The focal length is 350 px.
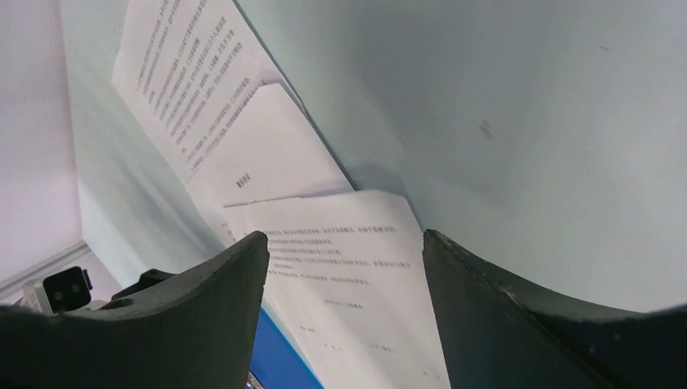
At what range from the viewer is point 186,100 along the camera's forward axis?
0.27 m

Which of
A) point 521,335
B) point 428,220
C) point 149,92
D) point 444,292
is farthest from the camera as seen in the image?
point 149,92

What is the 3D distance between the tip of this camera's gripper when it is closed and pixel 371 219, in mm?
67

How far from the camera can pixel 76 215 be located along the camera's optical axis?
73.5cm

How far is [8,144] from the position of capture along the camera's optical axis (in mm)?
437

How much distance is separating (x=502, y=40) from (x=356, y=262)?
0.16 metres

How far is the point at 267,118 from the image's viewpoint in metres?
0.23

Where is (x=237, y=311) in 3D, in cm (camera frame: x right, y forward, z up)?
(-3.3, 10.6, -3.5)

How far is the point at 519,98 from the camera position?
13.3 centimetres

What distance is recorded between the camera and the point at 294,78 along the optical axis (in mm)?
195

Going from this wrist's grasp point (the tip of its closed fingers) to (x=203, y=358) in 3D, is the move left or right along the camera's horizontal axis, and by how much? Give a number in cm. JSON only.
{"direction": "left", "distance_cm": 3.3}

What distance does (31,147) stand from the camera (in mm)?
467

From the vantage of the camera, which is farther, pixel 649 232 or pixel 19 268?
pixel 19 268

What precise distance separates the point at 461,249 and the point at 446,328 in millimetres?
27

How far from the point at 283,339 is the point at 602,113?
1.236 ft

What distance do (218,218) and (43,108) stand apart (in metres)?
0.29

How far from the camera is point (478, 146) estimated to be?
152 mm

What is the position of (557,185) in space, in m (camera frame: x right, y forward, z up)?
(0.086, 0.141, 0.004)

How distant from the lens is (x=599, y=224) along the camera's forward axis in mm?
138

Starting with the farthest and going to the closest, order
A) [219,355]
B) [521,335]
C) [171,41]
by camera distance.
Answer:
[171,41] → [219,355] → [521,335]

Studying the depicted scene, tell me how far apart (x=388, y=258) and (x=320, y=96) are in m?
0.11

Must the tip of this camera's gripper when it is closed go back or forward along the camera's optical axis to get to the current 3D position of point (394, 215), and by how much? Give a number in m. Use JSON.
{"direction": "forward", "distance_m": 0.052}

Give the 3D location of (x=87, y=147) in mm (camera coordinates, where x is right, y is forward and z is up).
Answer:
(-361, 482, 69)

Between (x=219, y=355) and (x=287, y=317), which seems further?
(x=287, y=317)

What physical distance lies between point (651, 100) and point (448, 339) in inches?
3.97

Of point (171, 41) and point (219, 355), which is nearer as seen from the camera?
point (219, 355)

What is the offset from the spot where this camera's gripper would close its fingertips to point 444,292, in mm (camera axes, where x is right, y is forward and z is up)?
(33, -32, -15)
